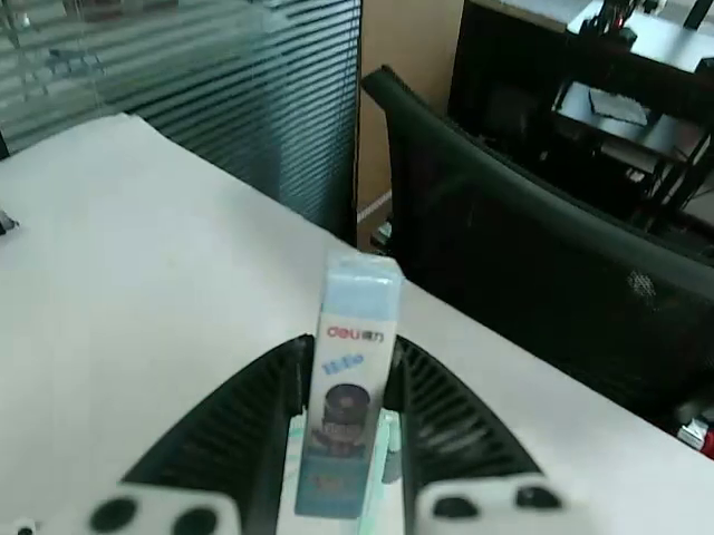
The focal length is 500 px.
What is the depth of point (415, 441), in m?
0.094
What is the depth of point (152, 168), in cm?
70.1
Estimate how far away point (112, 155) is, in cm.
70.7
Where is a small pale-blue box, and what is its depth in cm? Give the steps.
Position in the image: (355, 317)
Endpoints: (311, 380), (382, 392)
Apparent size = √((382 − 311)² + (392 − 380)²) = 72 px
Real size ≈ 1.8 cm
Depth = focal length × real size / apparent size = 500 × 1.8 / 72 = 12.5 cm
